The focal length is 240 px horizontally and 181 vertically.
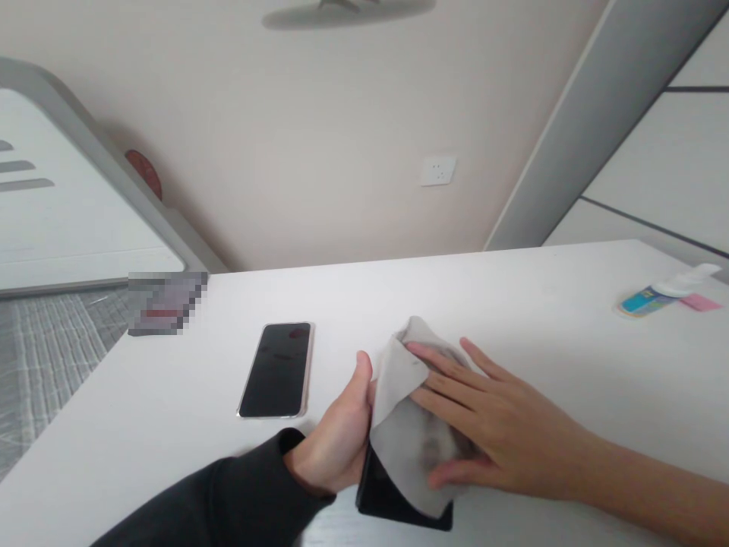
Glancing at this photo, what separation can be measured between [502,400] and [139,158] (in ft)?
2.969

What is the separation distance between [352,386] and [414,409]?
6.0cm

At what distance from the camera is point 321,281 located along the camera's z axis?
16.93 inches

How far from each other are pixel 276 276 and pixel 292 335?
0.558 feet

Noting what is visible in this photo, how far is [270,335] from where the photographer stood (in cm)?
32.6

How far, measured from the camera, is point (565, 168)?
634 mm

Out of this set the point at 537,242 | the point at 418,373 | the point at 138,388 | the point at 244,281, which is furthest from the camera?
the point at 537,242

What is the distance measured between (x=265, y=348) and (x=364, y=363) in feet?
0.523

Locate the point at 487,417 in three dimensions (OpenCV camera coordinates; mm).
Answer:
(94, 147, 189)

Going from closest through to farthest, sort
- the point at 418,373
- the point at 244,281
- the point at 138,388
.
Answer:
the point at 418,373 < the point at 138,388 < the point at 244,281

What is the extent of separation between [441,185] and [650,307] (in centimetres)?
61.0

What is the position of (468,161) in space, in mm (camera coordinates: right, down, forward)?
(290, -418, 712)

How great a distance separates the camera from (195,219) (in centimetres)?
69.4

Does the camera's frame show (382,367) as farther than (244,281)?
No

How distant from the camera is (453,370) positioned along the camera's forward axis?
0.727 ft

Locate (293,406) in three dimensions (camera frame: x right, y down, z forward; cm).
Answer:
(-7.7, 19.0, 24.9)

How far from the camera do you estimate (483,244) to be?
3.029 ft

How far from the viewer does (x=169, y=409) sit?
246 mm

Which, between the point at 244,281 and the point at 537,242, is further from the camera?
the point at 537,242

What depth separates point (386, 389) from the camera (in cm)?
20.3

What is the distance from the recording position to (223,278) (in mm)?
451

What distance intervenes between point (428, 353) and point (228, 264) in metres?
0.821
